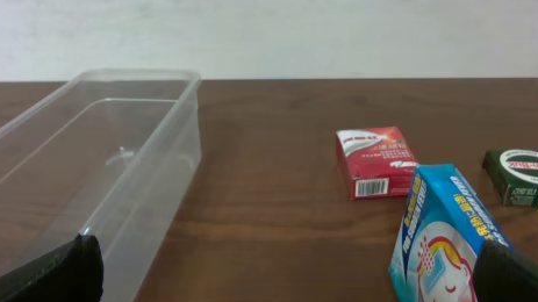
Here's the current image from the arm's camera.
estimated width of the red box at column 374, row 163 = 2.7 inches
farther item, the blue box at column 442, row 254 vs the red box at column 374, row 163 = the red box
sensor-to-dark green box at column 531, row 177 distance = 13.6 inches
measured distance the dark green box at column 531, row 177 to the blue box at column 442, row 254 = 7.8 inches
